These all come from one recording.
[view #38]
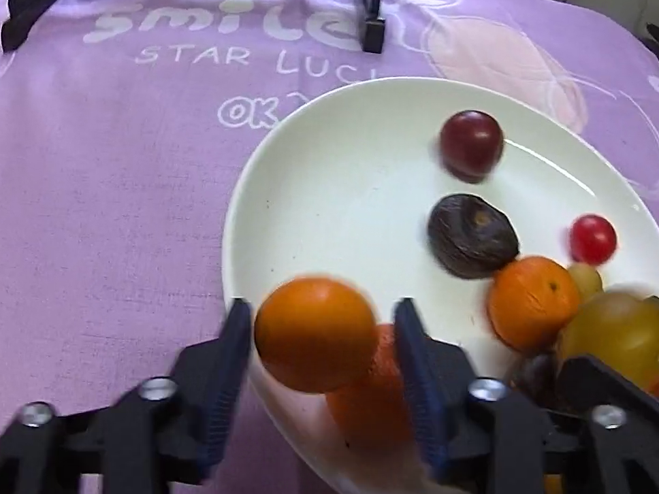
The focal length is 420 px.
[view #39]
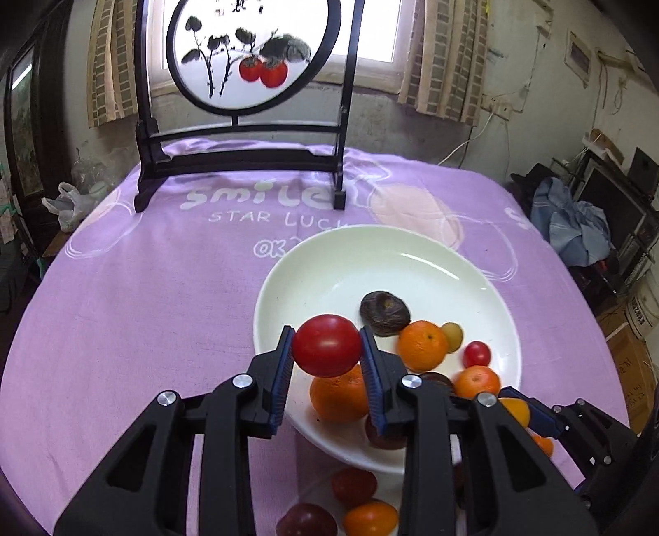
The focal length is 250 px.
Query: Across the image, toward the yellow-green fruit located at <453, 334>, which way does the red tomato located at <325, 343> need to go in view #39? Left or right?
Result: right
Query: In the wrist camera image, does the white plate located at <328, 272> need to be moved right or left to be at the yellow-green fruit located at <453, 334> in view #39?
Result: right
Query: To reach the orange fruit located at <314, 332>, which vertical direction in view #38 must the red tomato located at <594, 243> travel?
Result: down
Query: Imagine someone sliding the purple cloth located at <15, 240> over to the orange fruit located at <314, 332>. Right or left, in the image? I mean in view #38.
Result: right
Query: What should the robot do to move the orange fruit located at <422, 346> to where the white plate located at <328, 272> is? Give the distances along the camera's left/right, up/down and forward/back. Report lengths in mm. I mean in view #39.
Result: left by 74 mm, up by 58 mm, forward by 77 mm
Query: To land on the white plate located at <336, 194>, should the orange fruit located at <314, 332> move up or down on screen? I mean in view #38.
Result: up
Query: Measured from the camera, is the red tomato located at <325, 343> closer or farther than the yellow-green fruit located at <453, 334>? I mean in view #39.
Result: closer
